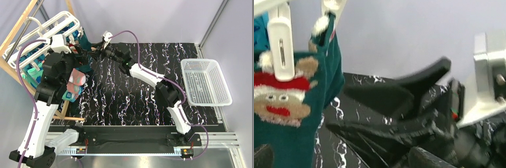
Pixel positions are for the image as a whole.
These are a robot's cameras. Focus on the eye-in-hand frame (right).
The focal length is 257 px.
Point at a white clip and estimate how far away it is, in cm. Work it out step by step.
Location: (283, 39)
Edge pixels: (269, 43), (292, 41)
Apparent span = sqrt((292 - 269)**2 + (43 - 41)**2) = 23 px
True span ~ 1.6 cm
Depth = focal length * true span / apparent span = 257 * 1.6 / 23 = 17.9 cm
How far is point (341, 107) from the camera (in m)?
0.69
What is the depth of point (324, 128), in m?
0.64
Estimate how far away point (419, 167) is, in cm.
13.3
